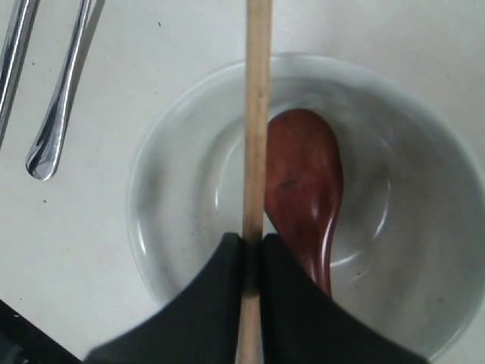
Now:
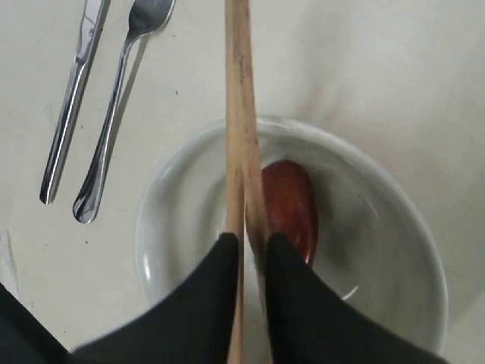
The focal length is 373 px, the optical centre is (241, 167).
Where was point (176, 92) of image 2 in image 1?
[160, 24]
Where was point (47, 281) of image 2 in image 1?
out of view
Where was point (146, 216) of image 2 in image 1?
[140, 173]
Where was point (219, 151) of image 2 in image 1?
[230, 96]
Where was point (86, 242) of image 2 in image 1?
[44, 201]
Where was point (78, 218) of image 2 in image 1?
[31, 171]
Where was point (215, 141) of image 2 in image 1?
[230, 83]
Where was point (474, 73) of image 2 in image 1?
out of view
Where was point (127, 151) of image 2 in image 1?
[95, 94]
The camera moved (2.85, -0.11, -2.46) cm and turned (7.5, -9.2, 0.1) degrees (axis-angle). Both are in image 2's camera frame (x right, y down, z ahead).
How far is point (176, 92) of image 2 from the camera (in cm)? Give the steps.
Same point in image 1: (160, 24)
Lens distortion: small
Without the rotation = (160, 24) rotated by (-7.5, 9.2, -0.1) degrees = (223, 80)
Shift in x = 223 − 176 = 47 px
Pixels from centre = 223 − 241 = -18 px
Depth = (focal length × move right − pixels from centre × move ahead) / shift = (373 × 2.85 − (-18) × (-2.46)) / 47 = (1063.05 − 44.28) / 47 = 1018.77 / 47 = 21.7 cm
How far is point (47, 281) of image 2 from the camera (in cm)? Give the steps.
Same point in image 1: out of view, so can't triangulate
Depth ≈ 30.4 cm
